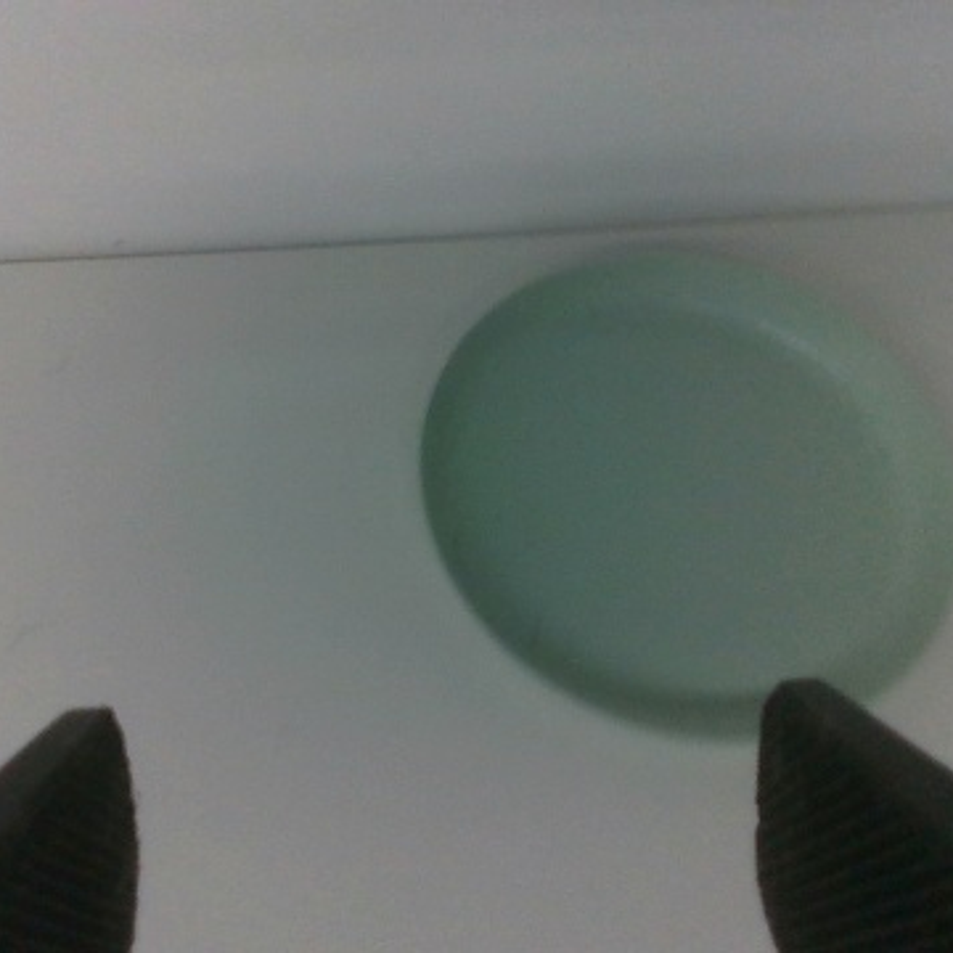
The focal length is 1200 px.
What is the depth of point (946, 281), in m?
0.501
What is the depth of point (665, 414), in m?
0.451
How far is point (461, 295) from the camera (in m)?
0.483
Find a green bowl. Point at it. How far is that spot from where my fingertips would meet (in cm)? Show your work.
Where the fingertips would meet: pixel (454, 790), depth: about 11.9 cm
Green bowl: pixel (694, 477), depth: about 43.7 cm
Forward = object depth - fingertip depth = 43.7 - 11.9 = 31.8 cm
Right of the fingertips: about 9.8 cm
Down from the fingertips: about -3.1 cm
Straight-line distance = sqrt(forward^2 + right^2 + down^2) = sqrt(31.8^2 + 9.8^2 + (-3.1)^2) = 33.4 cm
